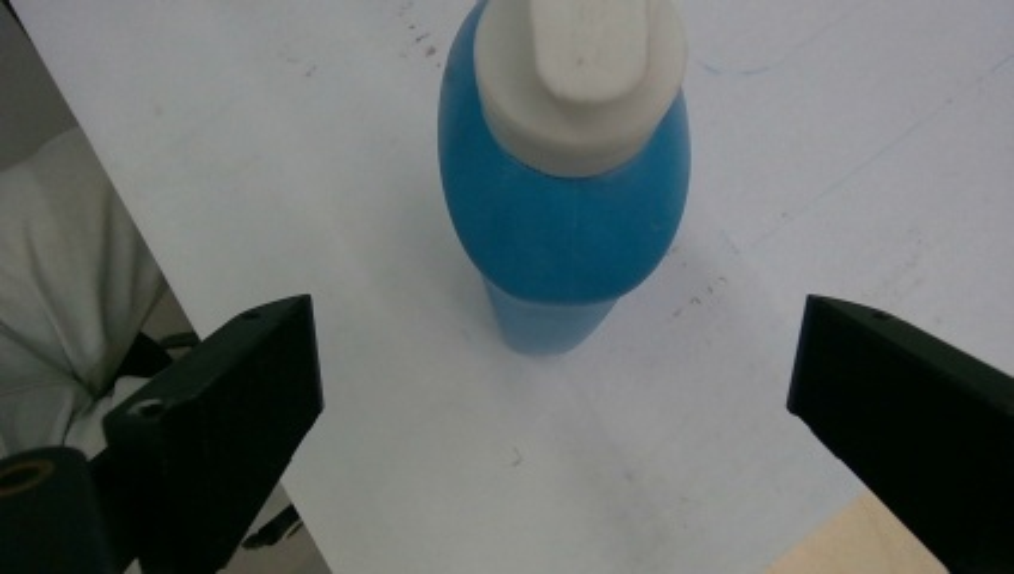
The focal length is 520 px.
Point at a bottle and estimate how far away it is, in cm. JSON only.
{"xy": [565, 137], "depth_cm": 7.6}
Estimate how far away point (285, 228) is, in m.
0.273
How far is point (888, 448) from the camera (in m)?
0.078
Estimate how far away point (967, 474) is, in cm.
6.6
